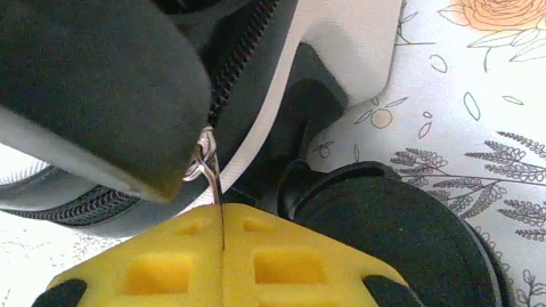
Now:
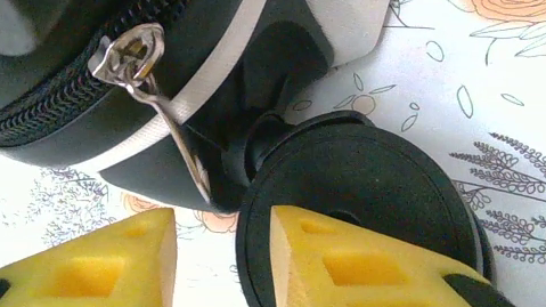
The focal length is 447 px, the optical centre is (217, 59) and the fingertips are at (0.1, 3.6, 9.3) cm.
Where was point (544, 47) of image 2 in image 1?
[534, 51]
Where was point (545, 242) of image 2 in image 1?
out of view
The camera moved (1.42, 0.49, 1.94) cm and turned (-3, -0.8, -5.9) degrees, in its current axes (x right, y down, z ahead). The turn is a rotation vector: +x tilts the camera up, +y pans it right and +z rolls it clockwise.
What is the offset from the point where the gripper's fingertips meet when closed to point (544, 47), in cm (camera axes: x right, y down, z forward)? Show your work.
In image 1: (534, 51)
Lens distortion: small
With the camera's turn undone = (534, 51) rotated by (3, 0.8, 5.9) degrees = (544, 61)
Shift in y = 61 − 47 = 14 px
Pixels from centre = 61 − 59 = 2 px
Depth = (focal length × move down − pixels from centre × move ahead) / shift = (447 × 0.49 − 2 × 1.94) / 14 = (219.03 − 3.88) / 14 = 215.15 / 14 = 15.4 cm
Right of the camera = (x − centre x) × depth / focal length = (544 − 217) × 15.4 / 447 = 11.3 cm
Down from the camera = (y − centre y) × depth / focal length = (47 − 59) × 15.4 / 447 = -0.4 cm
Offset = (right, down, depth) − fingertips = (11.3, -0.4, 15.4) − (0.1, 3.6, 9.3) = (11.2, -4.0, 6.1) cm
Between the fingers? no
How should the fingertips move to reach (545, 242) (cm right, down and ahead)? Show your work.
In image 1: out of view, so can't triangulate
Depth ≈ 11.8 cm
Right of the camera ≈ 8.8 cm
Down from the camera ≈ 4.9 cm
Offset = (right, down, depth) − fingertips = (8.8, 4.9, 11.8) − (0.1, 3.6, 9.3) = (8.7, 1.3, 2.5) cm
Between the fingers? no
